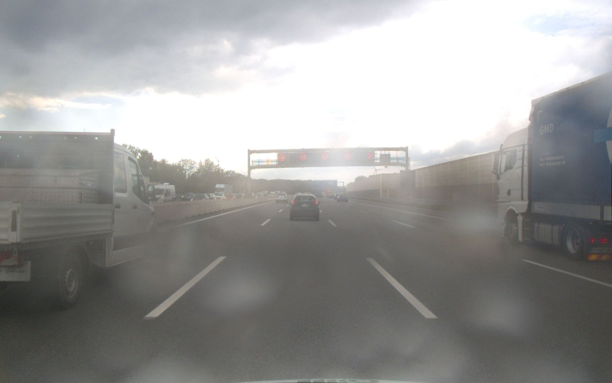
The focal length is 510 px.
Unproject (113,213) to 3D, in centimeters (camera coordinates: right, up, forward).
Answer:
(-314, -38, 818)

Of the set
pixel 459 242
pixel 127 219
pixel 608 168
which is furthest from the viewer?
pixel 459 242

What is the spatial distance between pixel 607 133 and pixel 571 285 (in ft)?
13.1

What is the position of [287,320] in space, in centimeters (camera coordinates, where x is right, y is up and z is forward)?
(-28, -152, 620)

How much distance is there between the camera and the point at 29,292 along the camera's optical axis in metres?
5.76

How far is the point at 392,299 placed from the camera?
7.52 metres

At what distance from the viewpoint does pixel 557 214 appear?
43.3 ft

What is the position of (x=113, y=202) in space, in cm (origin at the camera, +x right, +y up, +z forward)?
(-315, -21, 822)

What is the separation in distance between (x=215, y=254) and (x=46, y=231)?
23.1ft

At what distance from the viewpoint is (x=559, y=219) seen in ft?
48.0

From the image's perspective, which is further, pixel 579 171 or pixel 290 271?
pixel 579 171

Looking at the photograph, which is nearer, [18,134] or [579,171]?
[18,134]

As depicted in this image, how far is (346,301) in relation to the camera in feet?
24.5

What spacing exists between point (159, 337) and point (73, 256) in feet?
6.12

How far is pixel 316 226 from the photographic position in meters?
23.8

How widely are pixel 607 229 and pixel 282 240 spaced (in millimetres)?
9338

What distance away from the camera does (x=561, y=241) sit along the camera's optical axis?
43.0ft

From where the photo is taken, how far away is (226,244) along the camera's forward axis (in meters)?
15.5

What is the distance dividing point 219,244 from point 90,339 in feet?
33.3

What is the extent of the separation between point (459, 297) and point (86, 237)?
17.7 feet

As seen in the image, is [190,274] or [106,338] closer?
[106,338]

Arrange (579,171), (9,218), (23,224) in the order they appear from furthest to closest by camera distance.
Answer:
(579,171) → (23,224) → (9,218)

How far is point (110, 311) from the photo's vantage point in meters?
6.65
